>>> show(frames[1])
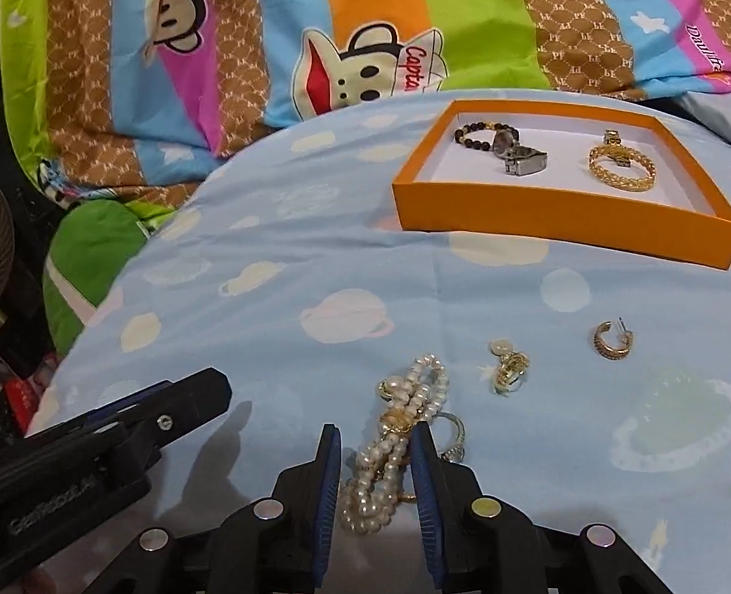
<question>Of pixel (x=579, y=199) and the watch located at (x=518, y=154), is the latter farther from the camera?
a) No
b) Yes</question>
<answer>b</answer>
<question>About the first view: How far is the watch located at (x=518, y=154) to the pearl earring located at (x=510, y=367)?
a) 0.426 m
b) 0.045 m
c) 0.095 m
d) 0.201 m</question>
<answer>d</answer>
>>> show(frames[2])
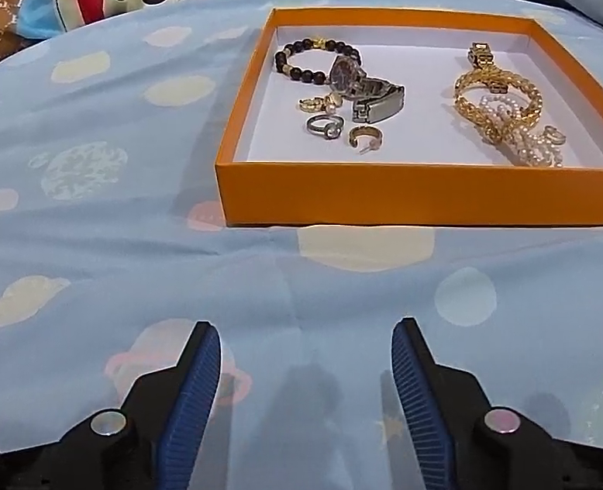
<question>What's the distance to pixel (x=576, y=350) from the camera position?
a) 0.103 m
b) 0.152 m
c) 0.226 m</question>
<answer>b</answer>
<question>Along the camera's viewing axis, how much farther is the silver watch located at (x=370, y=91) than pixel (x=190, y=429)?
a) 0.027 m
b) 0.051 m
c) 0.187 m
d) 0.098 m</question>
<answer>c</answer>
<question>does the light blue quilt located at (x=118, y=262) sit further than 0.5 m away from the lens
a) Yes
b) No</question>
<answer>b</answer>
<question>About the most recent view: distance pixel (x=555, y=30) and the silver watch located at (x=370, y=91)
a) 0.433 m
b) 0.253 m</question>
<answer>b</answer>
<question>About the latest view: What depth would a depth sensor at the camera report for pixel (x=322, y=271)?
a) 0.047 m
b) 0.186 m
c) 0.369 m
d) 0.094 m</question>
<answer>b</answer>
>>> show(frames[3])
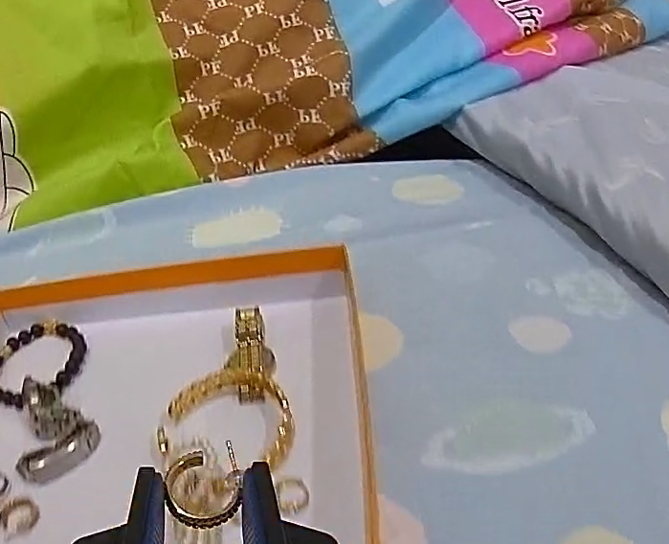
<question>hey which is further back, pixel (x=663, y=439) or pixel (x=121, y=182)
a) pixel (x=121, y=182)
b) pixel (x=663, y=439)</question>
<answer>a</answer>
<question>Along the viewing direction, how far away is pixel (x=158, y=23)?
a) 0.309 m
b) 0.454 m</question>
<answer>b</answer>
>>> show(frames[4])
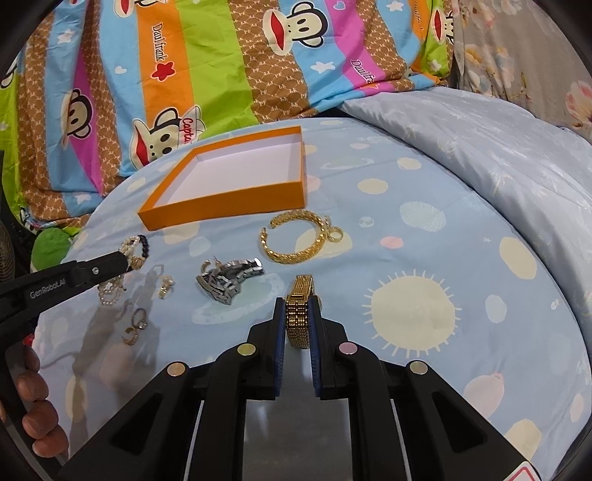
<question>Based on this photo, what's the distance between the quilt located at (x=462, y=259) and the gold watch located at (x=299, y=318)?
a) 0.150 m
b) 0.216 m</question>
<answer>a</answer>
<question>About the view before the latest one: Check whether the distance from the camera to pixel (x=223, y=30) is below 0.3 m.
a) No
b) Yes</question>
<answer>a</answer>
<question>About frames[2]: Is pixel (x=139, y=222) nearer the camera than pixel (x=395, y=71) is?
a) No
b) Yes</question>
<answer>b</answer>
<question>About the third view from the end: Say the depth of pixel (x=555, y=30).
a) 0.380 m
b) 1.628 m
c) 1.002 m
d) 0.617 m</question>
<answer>a</answer>
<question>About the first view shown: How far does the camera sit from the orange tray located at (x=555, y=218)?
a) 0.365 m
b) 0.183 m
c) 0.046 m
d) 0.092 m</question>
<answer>b</answer>
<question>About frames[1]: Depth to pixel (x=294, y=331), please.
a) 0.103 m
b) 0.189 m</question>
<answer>b</answer>
